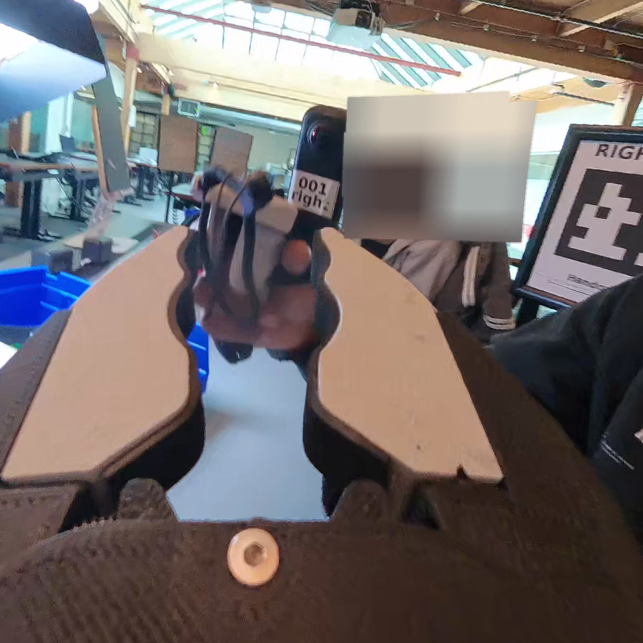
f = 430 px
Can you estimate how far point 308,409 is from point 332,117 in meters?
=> 0.277 meters
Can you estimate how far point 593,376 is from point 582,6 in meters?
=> 5.868 meters
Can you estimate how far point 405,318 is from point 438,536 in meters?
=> 0.045 meters
